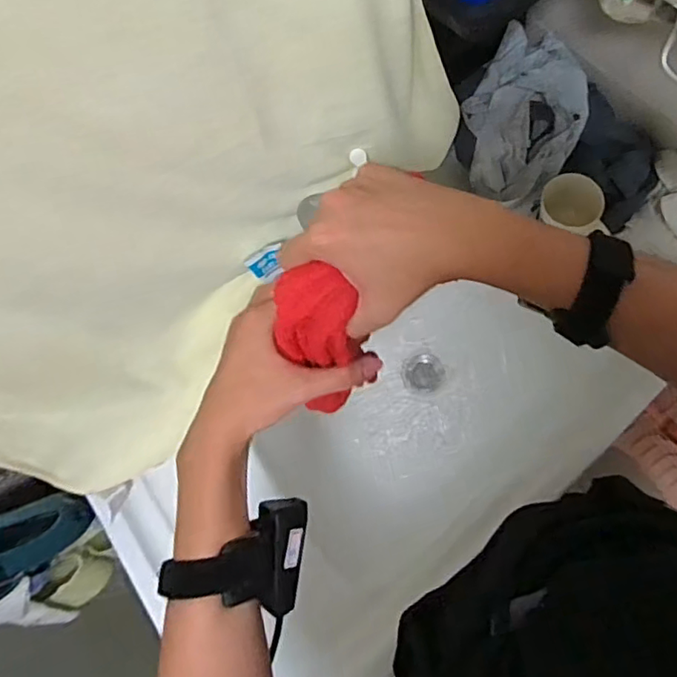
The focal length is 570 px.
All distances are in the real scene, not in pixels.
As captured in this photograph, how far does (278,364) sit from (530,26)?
0.565 m

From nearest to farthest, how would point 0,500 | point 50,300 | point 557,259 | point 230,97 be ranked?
1. point 557,259
2. point 230,97
3. point 50,300
4. point 0,500

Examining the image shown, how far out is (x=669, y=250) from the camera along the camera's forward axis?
65.8 centimetres

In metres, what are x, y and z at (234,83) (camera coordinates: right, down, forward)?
(-0.083, -0.211, 0.454)

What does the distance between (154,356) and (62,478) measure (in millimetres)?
154

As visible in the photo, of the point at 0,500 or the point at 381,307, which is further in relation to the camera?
the point at 0,500

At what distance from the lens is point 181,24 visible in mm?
382

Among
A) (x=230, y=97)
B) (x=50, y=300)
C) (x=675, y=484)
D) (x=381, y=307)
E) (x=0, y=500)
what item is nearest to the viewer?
(x=381, y=307)

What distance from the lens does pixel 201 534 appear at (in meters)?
0.405

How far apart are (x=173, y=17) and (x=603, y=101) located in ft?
1.793

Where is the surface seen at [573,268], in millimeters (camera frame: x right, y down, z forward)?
(134, -39, 299)

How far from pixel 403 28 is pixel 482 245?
0.285 m

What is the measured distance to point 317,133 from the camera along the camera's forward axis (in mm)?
555

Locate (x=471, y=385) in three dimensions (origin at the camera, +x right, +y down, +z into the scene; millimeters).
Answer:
(206, 65, 855)

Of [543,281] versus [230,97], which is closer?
[543,281]

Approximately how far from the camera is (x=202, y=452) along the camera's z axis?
41.4 centimetres

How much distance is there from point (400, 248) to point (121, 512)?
588 millimetres

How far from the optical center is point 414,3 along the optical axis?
470mm

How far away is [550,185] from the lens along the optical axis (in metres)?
0.675

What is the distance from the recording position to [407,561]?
28.85 inches

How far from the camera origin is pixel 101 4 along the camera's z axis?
0.339 meters

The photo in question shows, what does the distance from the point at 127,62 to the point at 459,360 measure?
633mm
